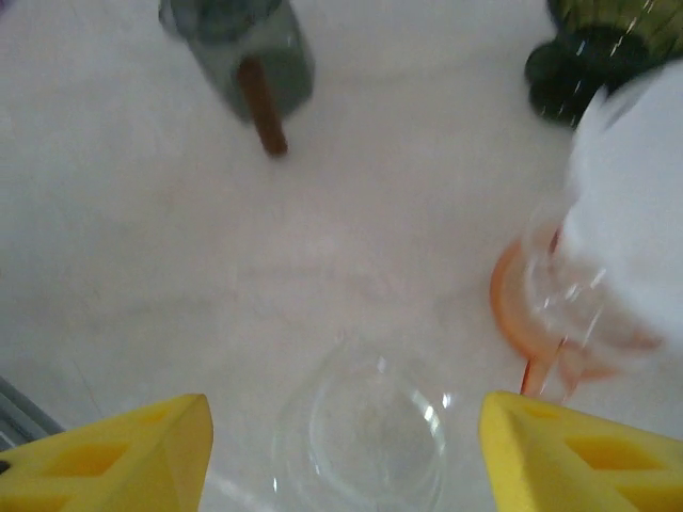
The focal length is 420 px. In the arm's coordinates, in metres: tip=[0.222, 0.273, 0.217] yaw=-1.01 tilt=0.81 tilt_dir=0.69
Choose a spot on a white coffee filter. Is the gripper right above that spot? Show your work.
White coffee filter: pixel (630, 203)
Spot straight below the gripper: (384, 408)
Offset right in the image ≈ 0.083 m
Offset up in the image ≈ 0.057 m
Image right, in the arm's axes = (cos(yaw), sin(yaw)) = (cos(-1.01), sin(-1.01)) = (0.532, -0.847)
Image up, in the arm's axes = (-sin(yaw), cos(yaw)) = (0.847, 0.532)
Move = offset right × image right + offset up × image up = 0.083 × (0.532, -0.847) + 0.057 × (0.847, 0.532) = (0.092, -0.040) m
Target = tip + move = (0.222, 0.273) + (0.092, -0.040) = (0.314, 0.233) m
Distance to move = √(0.092² + (-0.040)²) = 0.100 m
Lined up (within 0.02 m)? 0.100 ≥ 0.02, so no
